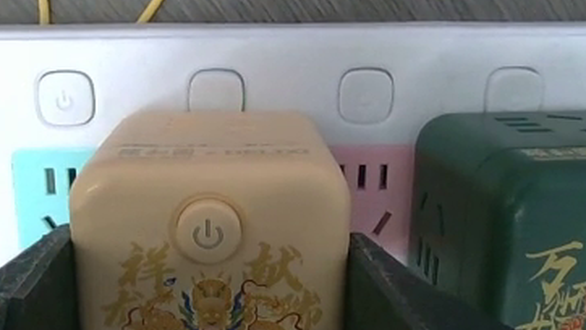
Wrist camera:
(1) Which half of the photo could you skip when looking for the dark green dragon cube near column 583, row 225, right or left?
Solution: left
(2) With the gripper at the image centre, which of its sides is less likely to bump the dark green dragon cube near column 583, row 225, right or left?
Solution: left
